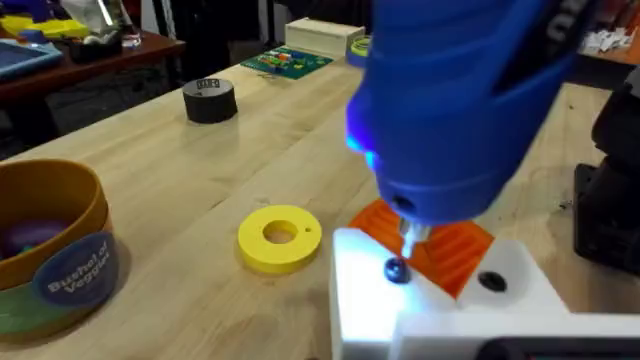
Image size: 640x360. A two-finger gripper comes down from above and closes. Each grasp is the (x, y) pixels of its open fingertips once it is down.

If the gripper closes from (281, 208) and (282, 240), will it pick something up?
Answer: Yes

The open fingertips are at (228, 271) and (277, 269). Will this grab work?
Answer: No

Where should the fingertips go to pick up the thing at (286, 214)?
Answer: [[225, 247], [285, 240]]

